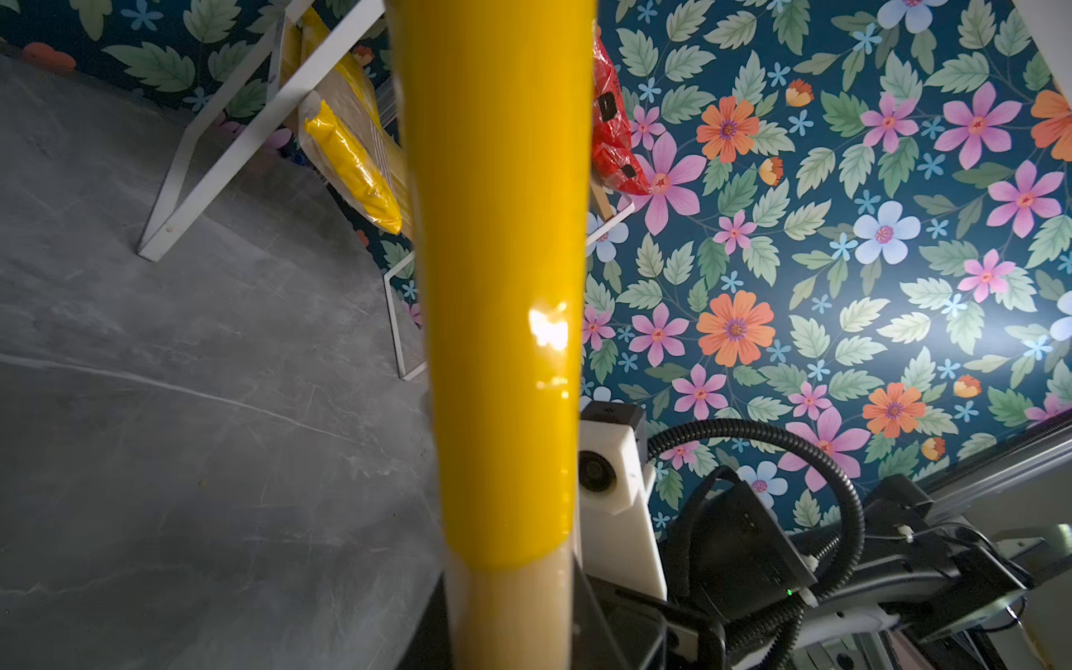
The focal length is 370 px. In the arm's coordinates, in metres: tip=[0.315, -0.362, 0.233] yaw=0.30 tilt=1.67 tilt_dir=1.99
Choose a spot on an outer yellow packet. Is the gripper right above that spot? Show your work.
Outer yellow packet: at (355, 171)
Spot straight below the gripper: below the picture
Offset right in the picture ≈ -0.143 m
Offset up in the picture ≈ 0.195 m
Picture right, in the arm's axes = (cos(yaw), sin(yaw)) = (cos(0.30), sin(0.30)) = (0.955, 0.296)
Picture up, in the arm's axes = (-sin(yaw), cos(yaw)) = (-0.296, 0.955)
Move = offset right * picture right + offset up * picture up = -0.143 * (0.955, 0.296) + 0.195 * (-0.296, 0.955) = (-0.194, 0.144) m
Goal = tip + move = (0.315, -0.362) + (-0.194, 0.144) = (0.121, -0.218) m
Distance to move = sqrt((-0.194)^2 + 0.144^2) = 0.242 m
Lined up (within 0.02 m)? 0.242 >= 0.02, so no
